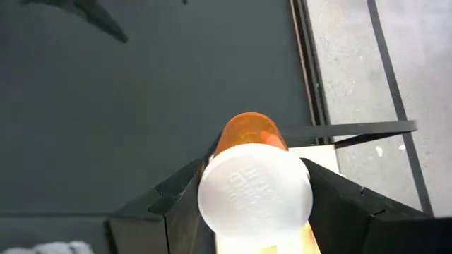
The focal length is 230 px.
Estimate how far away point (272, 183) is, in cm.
8.3
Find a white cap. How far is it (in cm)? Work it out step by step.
Location: (255, 191)
Endpoints: (200, 184), (312, 200)
Span in pixels = sqrt((312 - 200)^2 + (200 - 184)^2) = 113 px
Real span: about 4.2 cm
Depth = focal length * real span / span in pixels = 230 * 4.2 / 113 = 8.5 cm
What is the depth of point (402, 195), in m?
1.35
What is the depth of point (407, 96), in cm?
154.6
